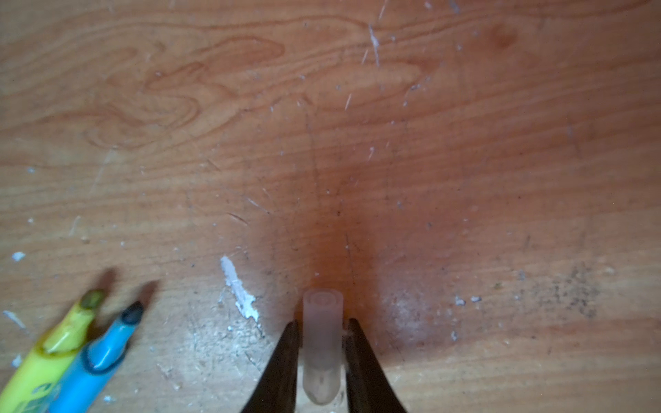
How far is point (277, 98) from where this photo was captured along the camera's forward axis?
0.087m

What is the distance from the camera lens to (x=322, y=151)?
89 mm

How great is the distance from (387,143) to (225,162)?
6.3 centimetres

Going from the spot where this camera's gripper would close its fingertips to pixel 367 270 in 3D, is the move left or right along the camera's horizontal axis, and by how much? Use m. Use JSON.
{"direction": "right", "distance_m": 0.019}

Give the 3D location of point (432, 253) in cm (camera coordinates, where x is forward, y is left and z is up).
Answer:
(9.3, -4.4, -2.0)

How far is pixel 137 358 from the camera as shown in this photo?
100 millimetres

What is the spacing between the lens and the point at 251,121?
88 mm

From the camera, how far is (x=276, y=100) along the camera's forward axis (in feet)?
0.287

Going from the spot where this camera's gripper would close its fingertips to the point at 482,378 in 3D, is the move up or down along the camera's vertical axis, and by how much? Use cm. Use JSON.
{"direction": "down", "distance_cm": 2.2}

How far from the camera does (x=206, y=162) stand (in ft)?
0.296

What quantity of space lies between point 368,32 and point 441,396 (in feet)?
0.469

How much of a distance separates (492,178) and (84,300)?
16.2 centimetres

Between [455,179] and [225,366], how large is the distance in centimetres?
12.0

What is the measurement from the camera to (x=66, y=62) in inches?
3.41

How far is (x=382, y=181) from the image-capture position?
0.090m

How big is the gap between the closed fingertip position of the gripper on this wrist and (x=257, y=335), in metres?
0.027

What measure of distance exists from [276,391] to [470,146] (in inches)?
3.93

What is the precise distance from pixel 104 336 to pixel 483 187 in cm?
15.5

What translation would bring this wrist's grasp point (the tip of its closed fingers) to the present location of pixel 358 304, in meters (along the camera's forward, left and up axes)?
(0.002, -0.016, 0.010)

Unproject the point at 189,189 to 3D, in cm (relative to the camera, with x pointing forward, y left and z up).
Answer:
(9.2, 5.3, 0.4)

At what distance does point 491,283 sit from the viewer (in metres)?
0.095

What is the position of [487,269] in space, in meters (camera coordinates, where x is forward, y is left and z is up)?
(0.094, -0.067, -0.027)
